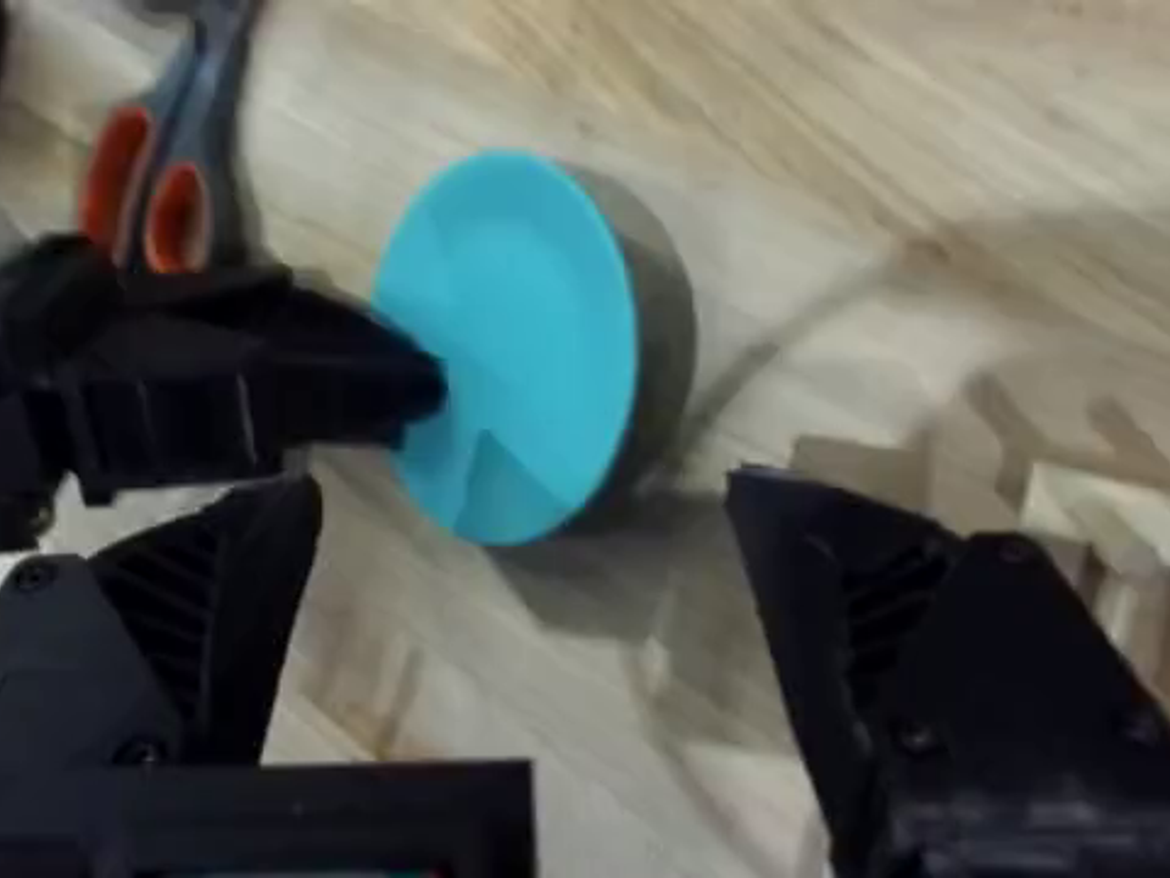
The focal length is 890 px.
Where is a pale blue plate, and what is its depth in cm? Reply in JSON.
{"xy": [503, 284], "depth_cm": 26.5}
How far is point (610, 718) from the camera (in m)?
0.275
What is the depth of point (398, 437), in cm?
29.0
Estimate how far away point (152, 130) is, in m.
0.337
